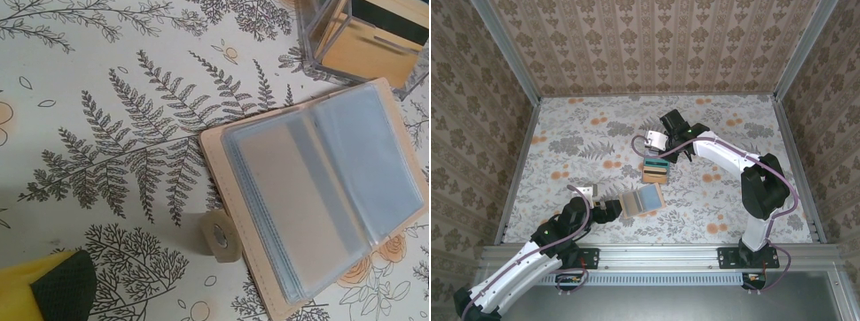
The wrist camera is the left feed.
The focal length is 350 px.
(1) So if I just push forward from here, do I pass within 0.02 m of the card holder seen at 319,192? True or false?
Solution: False
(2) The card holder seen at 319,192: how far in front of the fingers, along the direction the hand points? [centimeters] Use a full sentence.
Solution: The approach-axis offset between the TCP and the card holder seen at 319,192 is 9.9 cm.
